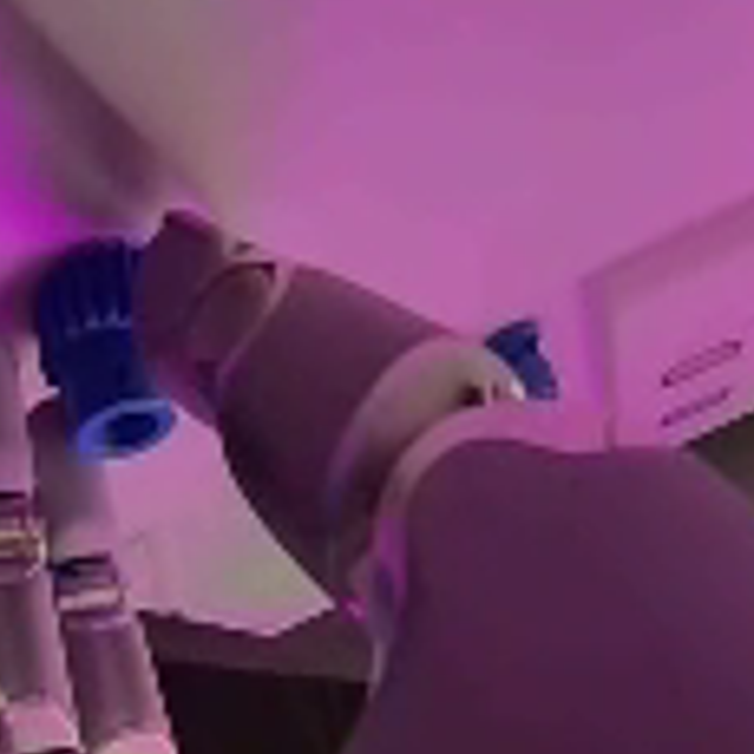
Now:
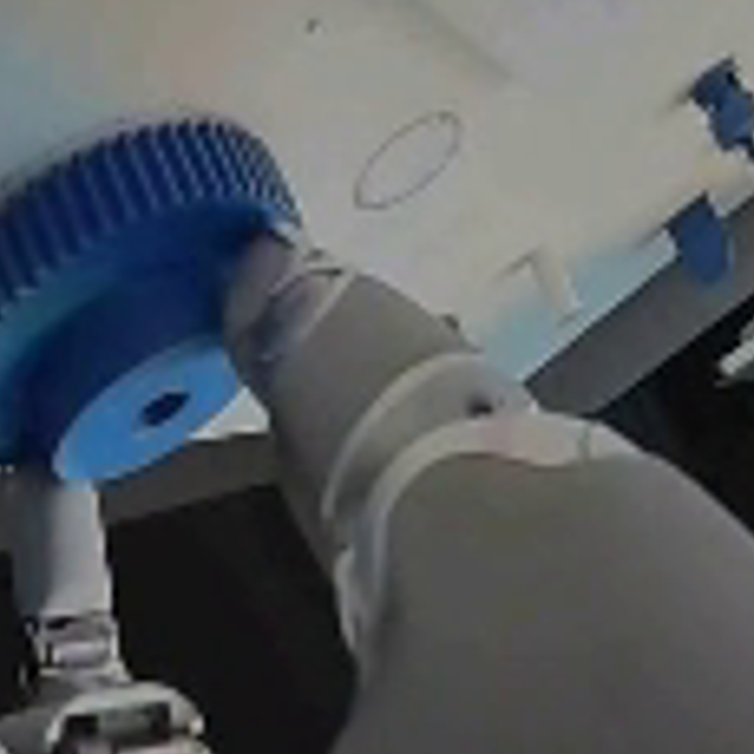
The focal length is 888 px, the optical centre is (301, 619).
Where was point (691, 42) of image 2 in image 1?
[470, 274]
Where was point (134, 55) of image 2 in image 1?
out of view
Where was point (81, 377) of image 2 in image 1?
out of view
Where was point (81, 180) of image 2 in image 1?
out of view
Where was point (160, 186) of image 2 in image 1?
out of view
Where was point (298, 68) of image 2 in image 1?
out of view
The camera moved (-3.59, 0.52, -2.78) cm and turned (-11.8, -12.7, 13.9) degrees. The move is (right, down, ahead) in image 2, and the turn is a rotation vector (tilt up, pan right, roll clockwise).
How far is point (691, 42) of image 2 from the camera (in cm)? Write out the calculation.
In image 1: (470, 274)
Lens distortion: too large to triangulate
Estimated depth ≈ 17.1 cm
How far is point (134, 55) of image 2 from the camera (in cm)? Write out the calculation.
In image 1: out of view, so can't triangulate
Estimated depth ≈ 9.5 cm
